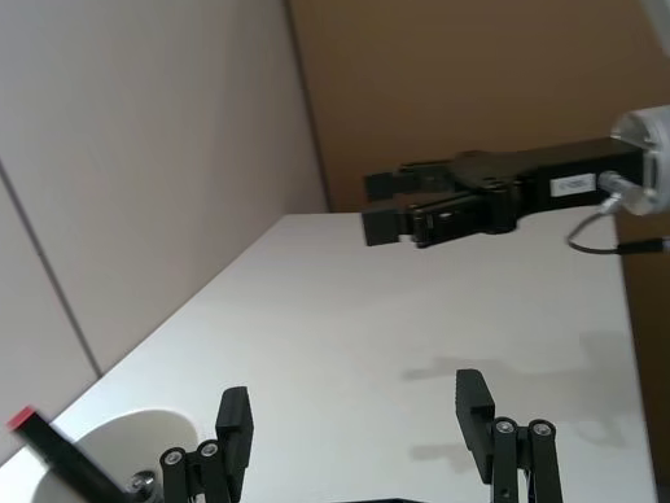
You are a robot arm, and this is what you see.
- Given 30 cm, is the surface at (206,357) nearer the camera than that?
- No
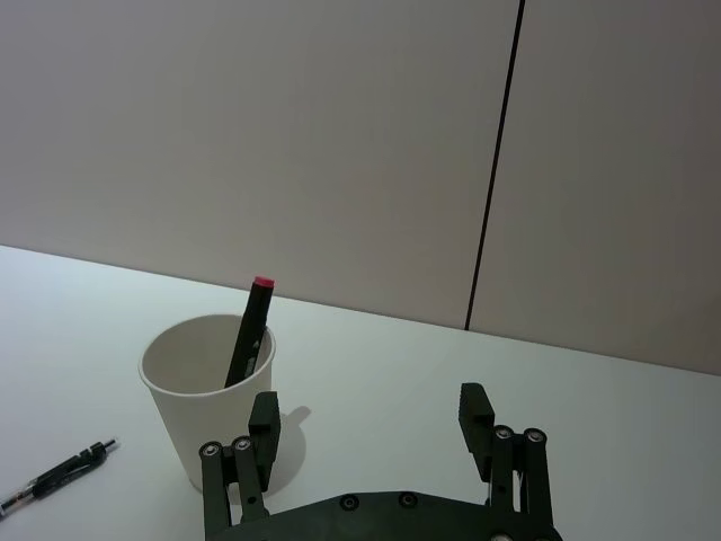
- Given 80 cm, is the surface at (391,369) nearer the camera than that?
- Yes
